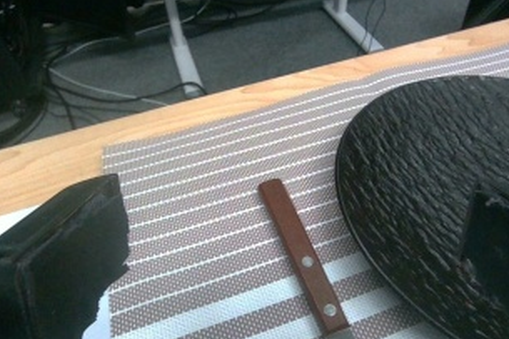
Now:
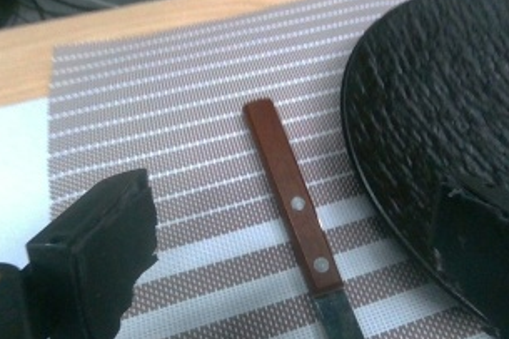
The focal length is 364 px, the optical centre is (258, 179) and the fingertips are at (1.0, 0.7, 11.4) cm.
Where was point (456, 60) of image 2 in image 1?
[426, 138]
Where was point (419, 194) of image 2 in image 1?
[404, 248]
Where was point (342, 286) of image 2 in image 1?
[349, 327]
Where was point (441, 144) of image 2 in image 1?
[420, 206]
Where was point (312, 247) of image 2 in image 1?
[322, 296]
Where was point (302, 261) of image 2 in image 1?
[315, 308]
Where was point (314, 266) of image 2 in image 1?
[324, 311]
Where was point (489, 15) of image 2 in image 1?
[449, 101]
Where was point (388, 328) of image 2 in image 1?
out of view
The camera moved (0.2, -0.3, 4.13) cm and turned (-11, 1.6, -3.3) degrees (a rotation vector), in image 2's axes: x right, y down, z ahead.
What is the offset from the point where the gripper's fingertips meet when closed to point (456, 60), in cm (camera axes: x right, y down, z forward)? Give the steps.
Match in image 1: (426, 138)
Lens distortion: small
Without the rotation = (426, 138) rotated by (11, -1.6, 3.3) degrees = (424, 76)
Parallax in x = 424 - 456 = -32 px
Pixels from centre = 424 - 258 = 166 px
Depth = (focal length * move right - pixels from centre * move ahead) / parallax = (364 * 0.2 - 166 * 4.13) / (-32) = (72.8 - 685.58) / (-32) = -612.78 / (-32) = 19.1 cm
Right of the camera = (x - centre x) * depth / focal length = (456 - 258) * 19.1 / 364 = 10.4 cm
Down from the camera = (y - centre y) * depth / focal length = (60 - 179) * 19.1 / 364 = -6.2 cm
Offset = (right, down, depth) - fingertips = (10.4, -6.2, 19.1) - (1.0, 0.7, 11.4) = (9.4, -6.9, 7.7) cm
Would the fingertips close on that exact spot? no
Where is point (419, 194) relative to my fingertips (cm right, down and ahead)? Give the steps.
Match in image 1: (404, 248)
Lens distortion: small
Without the rotation = (404, 248) rotated by (11, -1.6, 3.3) degrees = (388, 185)
Parallax in x = 388 - 419 = -31 px
Pixels from centre = 388 - 258 = 130 px
Depth = (focal length * move right - pixels from centre * move ahead) / parallax = (364 * 0.2 - 130 * 4.13) / (-31) = (72.8 - 536.9) / (-31) = -464.1 / (-31) = 15.0 cm
Right of the camera = (x - centre x) * depth / focal length = (419 - 258) * 15.0 / 364 = 6.6 cm
Down from the camera = (y - centre y) * depth / focal length = (194 - 179) * 15.0 / 364 = 0.6 cm
Offset = (right, down, depth) - fingertips = (6.6, 0.6, 15.0) - (1.0, 0.7, 11.4) = (5.6, -0.1, 3.6) cm
Would the fingertips close on that exact spot? no
